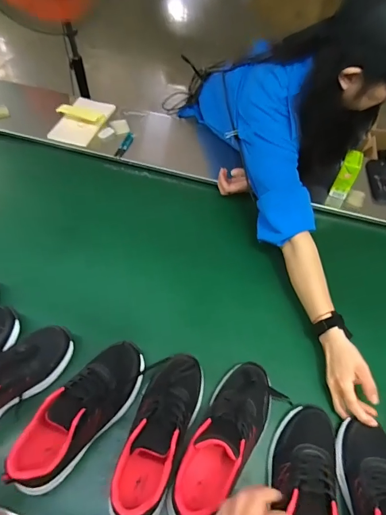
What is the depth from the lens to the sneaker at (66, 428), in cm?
58.9
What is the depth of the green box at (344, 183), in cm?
92.0
